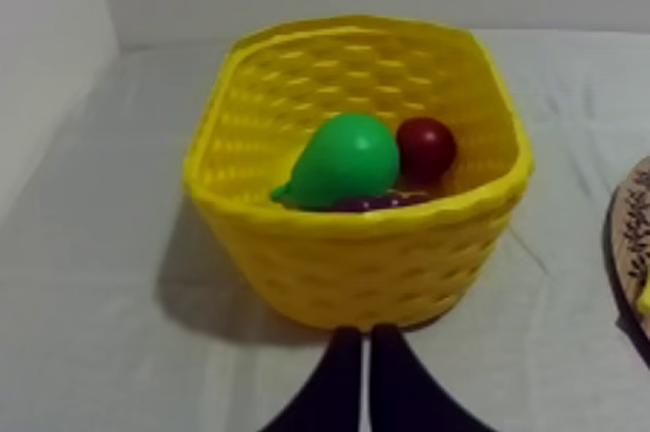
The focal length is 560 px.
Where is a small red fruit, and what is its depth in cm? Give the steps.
Pixel: (424, 136)
Edges: (426, 118), (426, 183)
Size in pixels = 183 − 118 = 65 px
Physical size ≈ 4.8 cm
Depth = focal length × physical size ÷ size in pixels = 560 × 4.8 ÷ 65 = 41.4 cm
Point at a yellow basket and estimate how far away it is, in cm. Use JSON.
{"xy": [374, 268], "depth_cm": 25.9}
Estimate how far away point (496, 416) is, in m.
0.274
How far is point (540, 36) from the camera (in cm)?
61.3
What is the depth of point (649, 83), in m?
0.512
